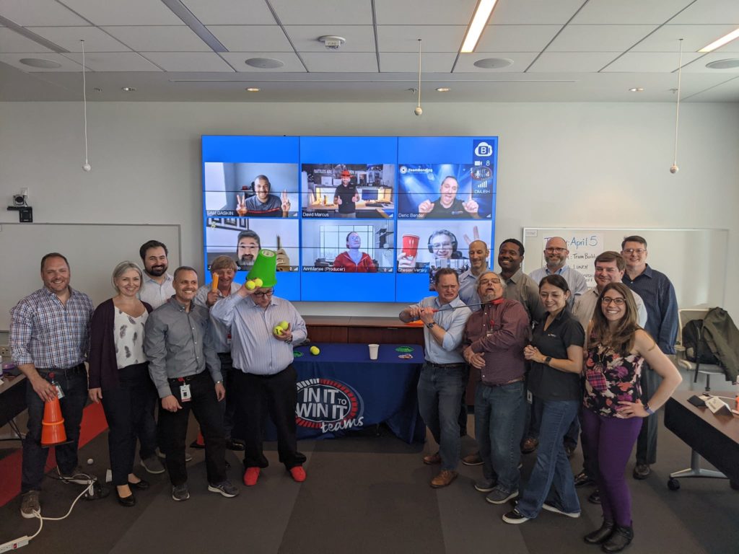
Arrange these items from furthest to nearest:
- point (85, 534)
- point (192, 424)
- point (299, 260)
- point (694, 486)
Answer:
1. point (299, 260)
2. point (192, 424)
3. point (694, 486)
4. point (85, 534)

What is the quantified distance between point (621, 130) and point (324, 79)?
10.5 ft

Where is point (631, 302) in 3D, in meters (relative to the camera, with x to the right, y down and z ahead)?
(1.36, 0.13, 2.56)

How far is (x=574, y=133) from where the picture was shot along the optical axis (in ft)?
17.3

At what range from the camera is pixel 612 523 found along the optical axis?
2.80 m

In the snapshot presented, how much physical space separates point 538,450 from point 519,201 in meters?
3.18

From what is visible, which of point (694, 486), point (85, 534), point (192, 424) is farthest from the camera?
point (192, 424)

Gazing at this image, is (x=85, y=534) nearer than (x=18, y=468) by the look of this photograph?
Yes

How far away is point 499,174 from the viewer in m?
5.35

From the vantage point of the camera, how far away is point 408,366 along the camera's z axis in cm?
401

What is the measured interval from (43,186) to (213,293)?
3.53m

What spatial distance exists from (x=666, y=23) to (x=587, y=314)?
1873 mm

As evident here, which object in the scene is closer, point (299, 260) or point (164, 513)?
point (164, 513)

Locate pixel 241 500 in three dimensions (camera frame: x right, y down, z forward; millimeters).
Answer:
(-837, 1459, 3229)

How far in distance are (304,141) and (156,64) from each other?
1603 millimetres

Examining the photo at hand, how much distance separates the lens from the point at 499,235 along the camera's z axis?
17.7 ft

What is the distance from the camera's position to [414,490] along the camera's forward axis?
3.36 meters

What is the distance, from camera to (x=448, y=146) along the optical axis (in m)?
5.16

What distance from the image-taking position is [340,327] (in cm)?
507

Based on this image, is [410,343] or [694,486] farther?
[410,343]

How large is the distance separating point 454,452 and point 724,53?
3481 mm

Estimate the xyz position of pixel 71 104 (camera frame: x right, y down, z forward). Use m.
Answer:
(-3.31, -1.91, 5.47)

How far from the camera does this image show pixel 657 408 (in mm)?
2564
